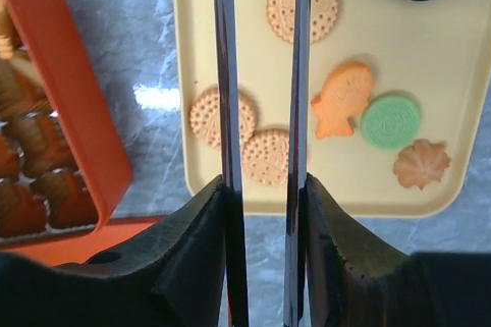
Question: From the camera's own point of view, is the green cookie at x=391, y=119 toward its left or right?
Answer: right

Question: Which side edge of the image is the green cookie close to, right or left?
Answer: right

